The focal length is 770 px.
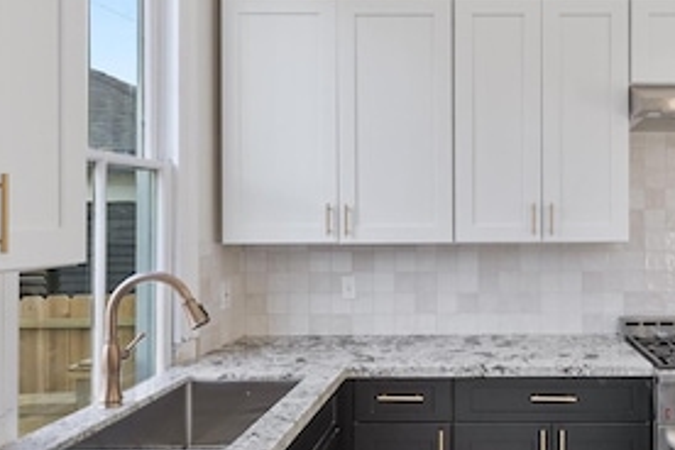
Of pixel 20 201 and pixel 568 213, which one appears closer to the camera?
pixel 20 201

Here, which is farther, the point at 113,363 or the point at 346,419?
the point at 346,419

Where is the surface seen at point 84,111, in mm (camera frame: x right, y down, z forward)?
(-489, -228, 1684)

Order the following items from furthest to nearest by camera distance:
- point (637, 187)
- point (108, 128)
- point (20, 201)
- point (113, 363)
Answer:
point (637, 187) → point (108, 128) → point (113, 363) → point (20, 201)

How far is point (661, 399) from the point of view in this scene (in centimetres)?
259

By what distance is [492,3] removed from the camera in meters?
3.03

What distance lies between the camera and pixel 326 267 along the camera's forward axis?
3.51 metres

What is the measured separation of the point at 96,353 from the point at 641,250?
2199 millimetres

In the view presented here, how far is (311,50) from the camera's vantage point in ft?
10.4

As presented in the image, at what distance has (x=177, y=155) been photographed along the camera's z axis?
2.99 meters

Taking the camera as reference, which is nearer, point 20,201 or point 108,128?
point 20,201

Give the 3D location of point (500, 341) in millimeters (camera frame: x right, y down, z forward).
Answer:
(703, 498, 3247)

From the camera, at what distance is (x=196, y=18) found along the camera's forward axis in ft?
10.1

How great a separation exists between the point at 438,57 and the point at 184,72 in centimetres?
96

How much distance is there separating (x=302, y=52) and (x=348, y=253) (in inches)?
35.1

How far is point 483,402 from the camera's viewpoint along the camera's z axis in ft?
9.15

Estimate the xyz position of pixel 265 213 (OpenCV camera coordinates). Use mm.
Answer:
(-266, -45, 3219)

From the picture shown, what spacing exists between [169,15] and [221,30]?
30 cm

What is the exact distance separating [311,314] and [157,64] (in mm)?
1231

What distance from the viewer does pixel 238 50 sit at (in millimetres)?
3227

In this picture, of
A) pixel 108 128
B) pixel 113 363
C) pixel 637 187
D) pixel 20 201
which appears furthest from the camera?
pixel 637 187

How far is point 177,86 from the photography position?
9.79 ft

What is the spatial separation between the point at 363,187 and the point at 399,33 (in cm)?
63
